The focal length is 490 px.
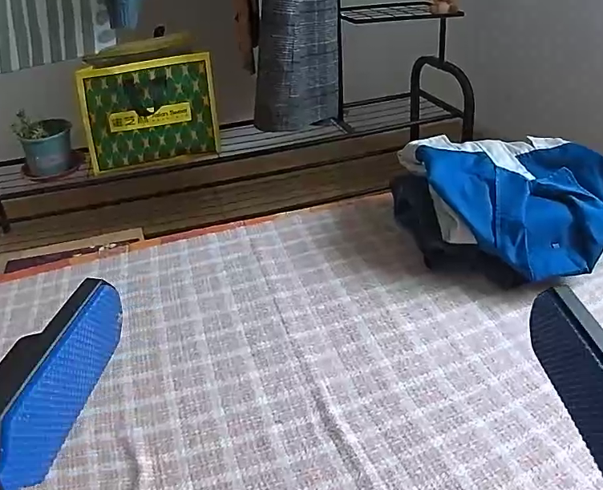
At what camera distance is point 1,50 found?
3.236ft

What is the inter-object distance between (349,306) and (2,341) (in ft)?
1.609

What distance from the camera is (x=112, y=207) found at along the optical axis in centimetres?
148.5

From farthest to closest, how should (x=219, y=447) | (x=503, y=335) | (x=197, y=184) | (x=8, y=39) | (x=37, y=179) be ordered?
(x=197, y=184) > (x=37, y=179) > (x=8, y=39) > (x=503, y=335) > (x=219, y=447)

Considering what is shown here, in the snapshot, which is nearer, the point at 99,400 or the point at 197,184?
the point at 99,400

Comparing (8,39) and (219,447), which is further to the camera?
(8,39)

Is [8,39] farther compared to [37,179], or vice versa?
[37,179]

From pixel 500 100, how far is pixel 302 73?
1010 millimetres

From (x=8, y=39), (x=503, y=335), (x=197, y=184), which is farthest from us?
(x=197, y=184)

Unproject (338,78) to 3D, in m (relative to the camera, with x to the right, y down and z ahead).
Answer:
(0.096, -0.426, 1.225)

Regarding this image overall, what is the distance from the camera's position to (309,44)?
1.103 metres

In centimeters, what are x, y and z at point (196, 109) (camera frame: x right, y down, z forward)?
(-26.1, -32.5, 116.3)

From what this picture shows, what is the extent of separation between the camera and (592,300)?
61.2 cm

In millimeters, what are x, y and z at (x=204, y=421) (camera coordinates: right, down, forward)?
(-103, 192, 505)

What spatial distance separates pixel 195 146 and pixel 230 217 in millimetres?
281

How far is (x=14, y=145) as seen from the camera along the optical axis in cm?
139.9

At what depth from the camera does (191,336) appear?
60.7 cm

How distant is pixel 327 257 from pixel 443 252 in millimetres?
167

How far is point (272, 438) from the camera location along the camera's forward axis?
0.482 m

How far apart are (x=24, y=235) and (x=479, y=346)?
134.5 centimetres

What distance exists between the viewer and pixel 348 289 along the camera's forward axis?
2.179ft

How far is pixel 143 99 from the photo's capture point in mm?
1109

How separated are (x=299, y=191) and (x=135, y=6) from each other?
0.808 m
